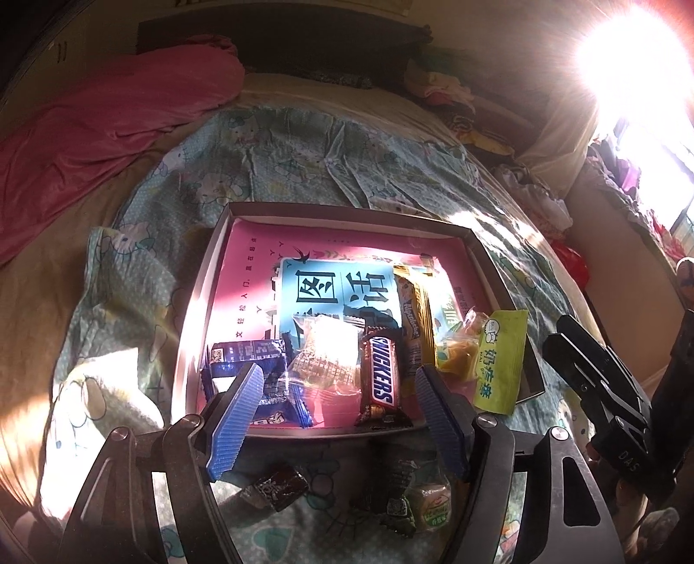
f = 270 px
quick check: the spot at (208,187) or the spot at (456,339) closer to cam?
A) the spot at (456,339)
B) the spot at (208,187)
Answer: A
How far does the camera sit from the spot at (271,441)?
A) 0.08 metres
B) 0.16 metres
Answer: B
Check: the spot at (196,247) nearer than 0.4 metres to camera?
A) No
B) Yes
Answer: B
